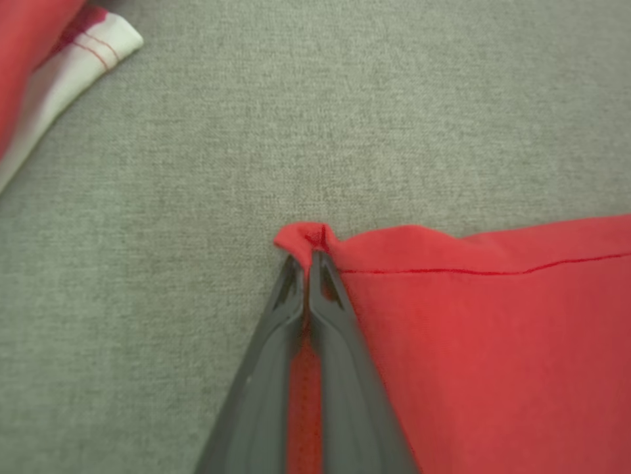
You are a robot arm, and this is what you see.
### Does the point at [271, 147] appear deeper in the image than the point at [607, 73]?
Nope

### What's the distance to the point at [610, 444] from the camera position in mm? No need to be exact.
90 millimeters from the camera.

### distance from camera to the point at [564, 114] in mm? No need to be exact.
Estimated at 113 millimeters.

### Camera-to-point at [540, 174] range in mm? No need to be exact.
About 105 millimeters.

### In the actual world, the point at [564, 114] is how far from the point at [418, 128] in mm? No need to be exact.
It's about 57 millimeters.

